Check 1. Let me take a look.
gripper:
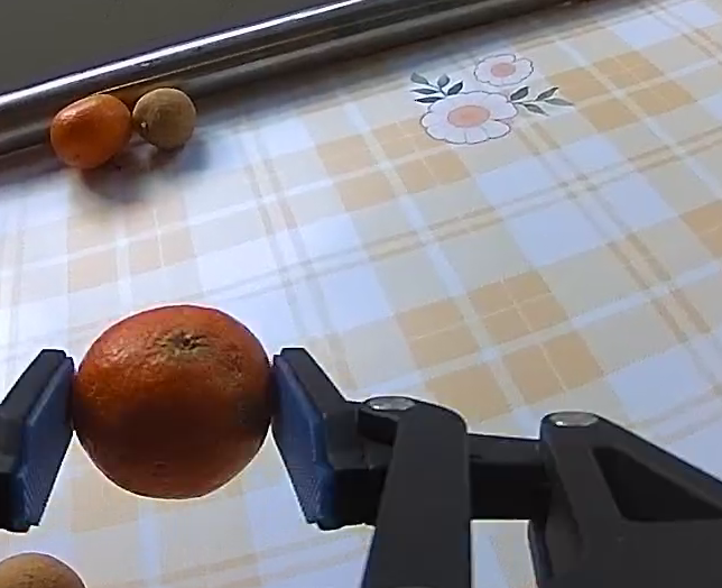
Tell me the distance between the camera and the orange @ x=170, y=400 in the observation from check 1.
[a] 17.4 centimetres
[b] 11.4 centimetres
[b]
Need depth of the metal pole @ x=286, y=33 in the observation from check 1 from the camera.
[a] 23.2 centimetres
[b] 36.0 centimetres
[b]
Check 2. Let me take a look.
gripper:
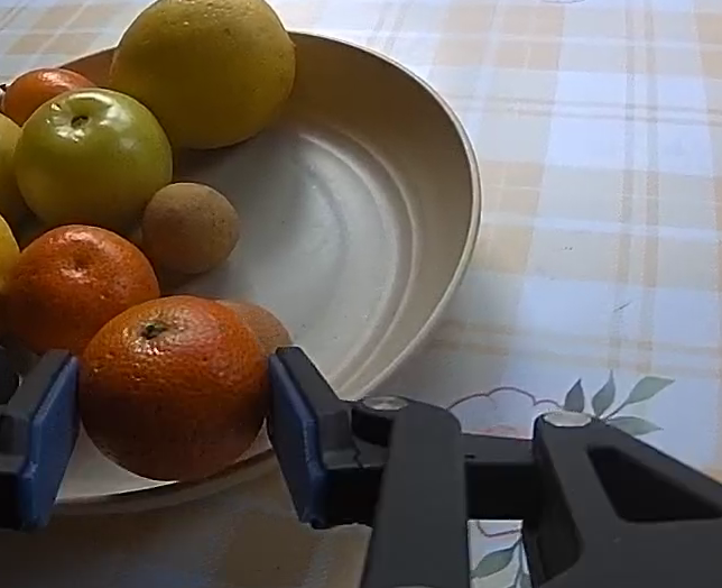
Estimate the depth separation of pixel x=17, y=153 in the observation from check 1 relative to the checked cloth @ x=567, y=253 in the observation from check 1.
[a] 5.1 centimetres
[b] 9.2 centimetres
[b]
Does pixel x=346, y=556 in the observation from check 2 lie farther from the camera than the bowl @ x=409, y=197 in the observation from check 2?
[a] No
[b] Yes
[a]
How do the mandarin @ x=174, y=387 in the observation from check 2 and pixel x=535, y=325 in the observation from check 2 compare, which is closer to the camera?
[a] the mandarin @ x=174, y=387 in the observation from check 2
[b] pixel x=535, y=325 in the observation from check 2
[a]
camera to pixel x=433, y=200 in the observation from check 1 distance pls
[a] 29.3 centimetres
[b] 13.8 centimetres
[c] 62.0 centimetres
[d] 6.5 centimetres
[a]
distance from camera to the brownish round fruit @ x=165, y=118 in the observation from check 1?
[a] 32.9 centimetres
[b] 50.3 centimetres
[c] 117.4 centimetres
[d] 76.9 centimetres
[a]
